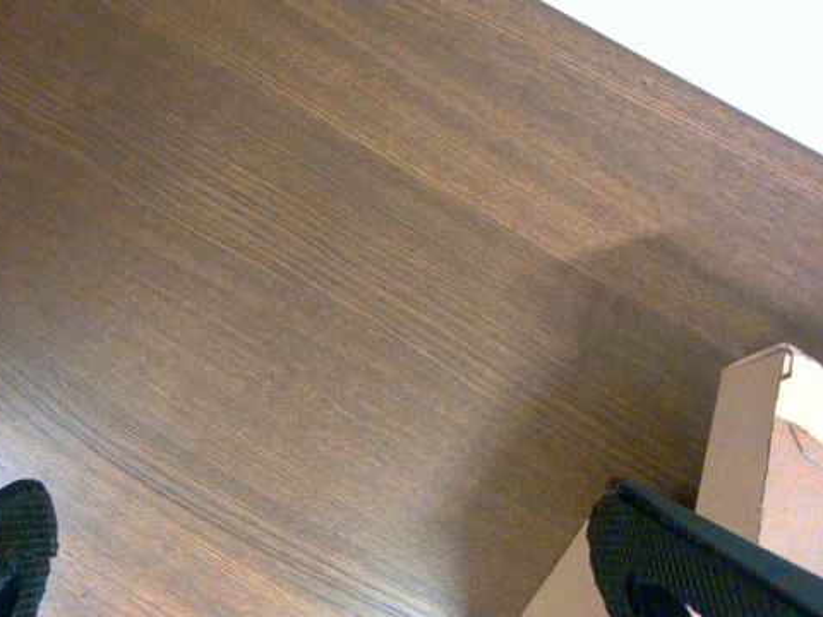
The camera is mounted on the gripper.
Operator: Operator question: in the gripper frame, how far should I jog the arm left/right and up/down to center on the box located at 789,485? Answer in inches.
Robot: To line the gripper up with the box located at 789,485 in its own frame, it should move 10.0 inches right and 5.9 inches down.
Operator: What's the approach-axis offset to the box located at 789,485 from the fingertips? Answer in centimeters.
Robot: Roughly 16.2 centimeters.
